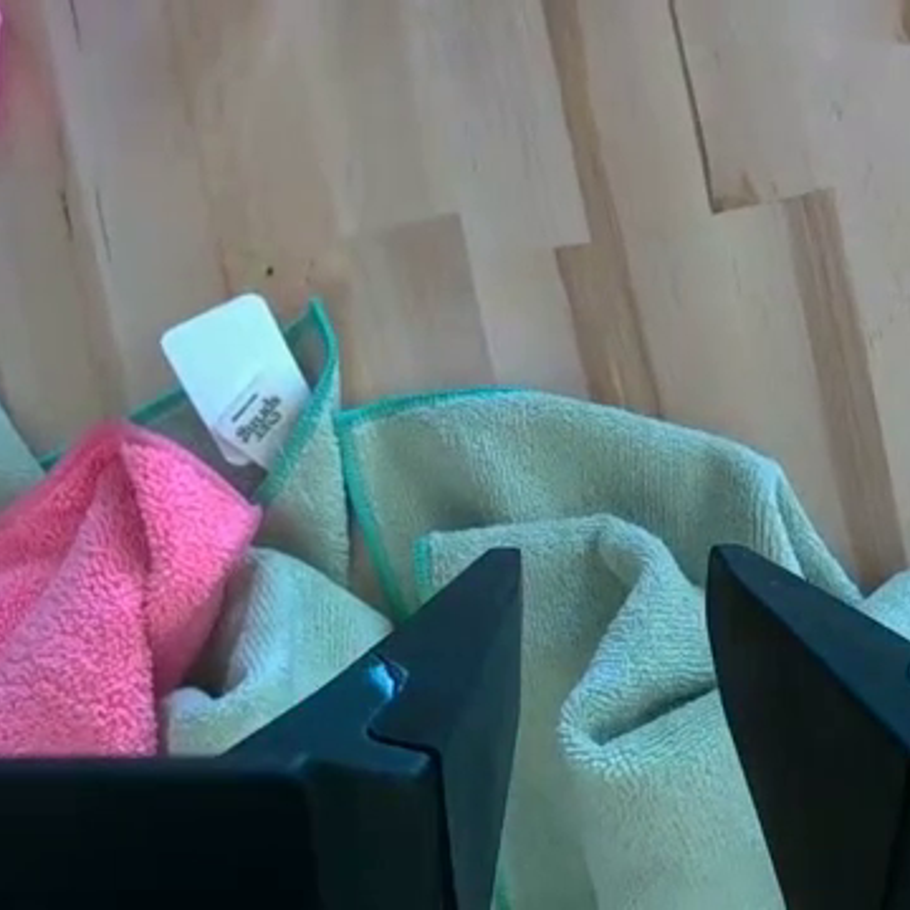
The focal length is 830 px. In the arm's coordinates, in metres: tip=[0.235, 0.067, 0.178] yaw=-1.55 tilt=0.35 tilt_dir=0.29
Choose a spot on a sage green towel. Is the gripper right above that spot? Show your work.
Sage green towel: at (612, 544)
Spot straight below the gripper: (639, 495)
Offset right in the picture ≈ -0.008 m
Offset up in the picture ≈ -0.015 m
Picture right, in the arm's axes = (cos(yaw), sin(yaw)) = (cos(-1.55), sin(-1.55)) = (0.021, -1.000)
Picture up, in the arm's axes = (-sin(yaw), cos(yaw)) = (1.000, 0.021)
Move = offset right × picture right + offset up × picture up = -0.008 × (0.021, -1.000) + (-0.015) × (1.000, 0.021) = (-0.015, 0.008) m
New position = tip + move = (0.235, 0.067) + (-0.015, 0.008) = (0.220, 0.075) m
Distance to move = √((-0.015)² + 0.008²) = 0.017 m
Lined up (within 0.02 m)? 0.017 < 0.02, so yes
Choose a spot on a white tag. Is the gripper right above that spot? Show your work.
White tag: at (238, 375)
Spot straight below the gripper: (639, 495)
Offset right in the picture ≈ -0.132 m
Offset up in the picture ≈ 0.041 m
Picture right, in the arm's axes = (cos(yaw), sin(yaw)) = (cos(-1.55), sin(-1.55)) = (0.021, -1.000)
Picture up, in the arm's axes = (-sin(yaw), cos(yaw)) = (1.000, 0.021)
Move = offset right × picture right + offset up × picture up = -0.132 × (0.021, -1.000) + 0.041 × (1.000, 0.021) = (0.038, 0.133) m
New position = tip + move = (0.235, 0.067) + (0.038, 0.133) = (0.273, 0.200) m
Distance to move = √(0.038² + 0.133²) = 0.138 m
Lined up (within 0.02 m)? 0.138 ≥ 0.02, so no
